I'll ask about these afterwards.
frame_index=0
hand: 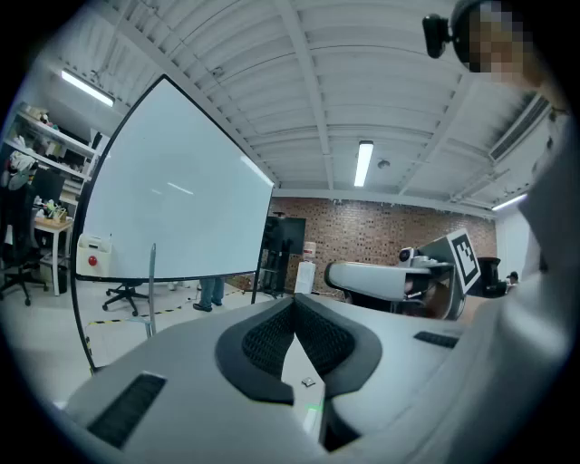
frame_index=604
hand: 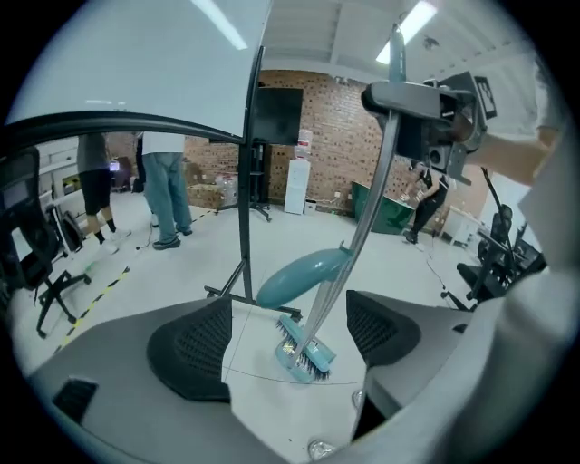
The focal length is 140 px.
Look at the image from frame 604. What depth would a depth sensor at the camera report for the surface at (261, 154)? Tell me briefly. Depth: 1.69 m.
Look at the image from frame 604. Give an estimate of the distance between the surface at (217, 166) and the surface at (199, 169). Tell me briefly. About 0.41 m, straight-line.
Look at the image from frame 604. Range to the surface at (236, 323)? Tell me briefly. 0.60 m or so.
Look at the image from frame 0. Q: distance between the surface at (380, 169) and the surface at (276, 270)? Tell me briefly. About 2.83 m, straight-line.
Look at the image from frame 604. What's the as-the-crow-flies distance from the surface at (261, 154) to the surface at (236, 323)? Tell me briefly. ~1.87 m
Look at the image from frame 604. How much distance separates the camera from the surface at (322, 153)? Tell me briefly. It's 2.00 m away.
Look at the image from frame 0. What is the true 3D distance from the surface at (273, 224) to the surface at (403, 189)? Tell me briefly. I get 2.90 m.
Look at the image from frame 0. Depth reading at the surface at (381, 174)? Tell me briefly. Its depth is about 2.40 m.
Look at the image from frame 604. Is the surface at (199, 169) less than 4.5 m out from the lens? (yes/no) Yes
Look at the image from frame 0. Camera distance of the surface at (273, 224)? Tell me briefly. Roughly 2.69 m from the viewpoint.
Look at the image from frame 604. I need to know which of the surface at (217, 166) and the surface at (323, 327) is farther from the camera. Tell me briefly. The surface at (217, 166) is further away.
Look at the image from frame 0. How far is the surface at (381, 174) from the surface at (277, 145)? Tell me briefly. roughly 2.13 m
